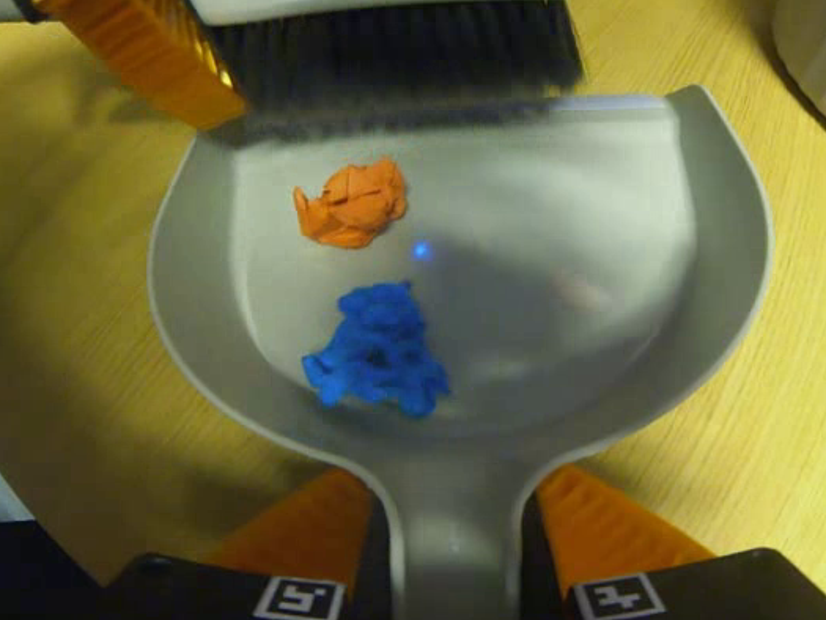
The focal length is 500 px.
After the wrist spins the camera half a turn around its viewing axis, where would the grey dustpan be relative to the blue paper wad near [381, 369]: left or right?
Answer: left
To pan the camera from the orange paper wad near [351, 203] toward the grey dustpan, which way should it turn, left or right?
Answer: right
